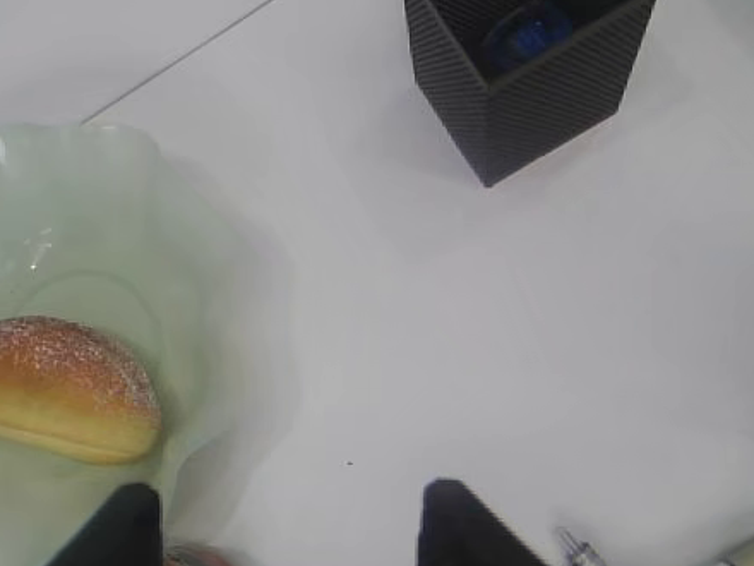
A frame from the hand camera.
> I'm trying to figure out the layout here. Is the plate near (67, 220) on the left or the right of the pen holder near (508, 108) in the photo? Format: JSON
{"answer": "left"}
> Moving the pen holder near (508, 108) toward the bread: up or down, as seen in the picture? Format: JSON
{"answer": "down"}
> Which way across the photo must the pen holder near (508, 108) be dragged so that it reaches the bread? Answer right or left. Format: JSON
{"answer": "left"}
